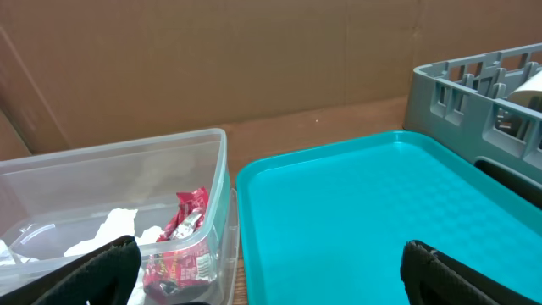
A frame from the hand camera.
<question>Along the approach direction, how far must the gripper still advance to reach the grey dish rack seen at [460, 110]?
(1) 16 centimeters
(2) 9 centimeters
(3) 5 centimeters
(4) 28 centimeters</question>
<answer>4</answer>
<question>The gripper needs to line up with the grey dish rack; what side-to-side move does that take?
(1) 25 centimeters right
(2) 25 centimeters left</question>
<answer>1</answer>
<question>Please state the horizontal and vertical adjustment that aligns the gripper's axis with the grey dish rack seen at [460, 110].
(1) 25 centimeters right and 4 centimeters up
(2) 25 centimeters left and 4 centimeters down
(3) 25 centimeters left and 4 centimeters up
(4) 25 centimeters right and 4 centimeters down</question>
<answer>4</answer>
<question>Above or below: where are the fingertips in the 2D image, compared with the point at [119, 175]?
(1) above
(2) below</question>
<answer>2</answer>
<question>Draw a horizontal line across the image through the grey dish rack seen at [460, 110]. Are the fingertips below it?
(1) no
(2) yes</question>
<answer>2</answer>
